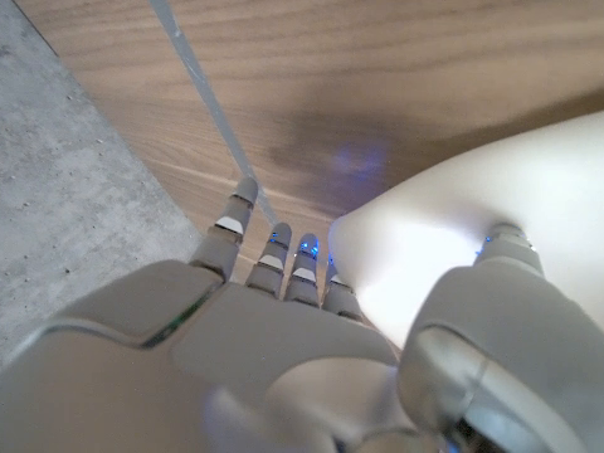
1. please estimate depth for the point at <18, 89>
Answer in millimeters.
317 millimeters
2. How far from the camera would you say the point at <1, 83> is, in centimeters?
30.9 centimeters
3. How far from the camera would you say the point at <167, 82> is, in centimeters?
24.3 centimeters
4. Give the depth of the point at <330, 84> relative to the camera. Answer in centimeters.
15.1 centimeters
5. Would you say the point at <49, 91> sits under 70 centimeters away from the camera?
Yep
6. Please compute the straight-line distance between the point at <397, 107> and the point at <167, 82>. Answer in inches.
7.7 inches
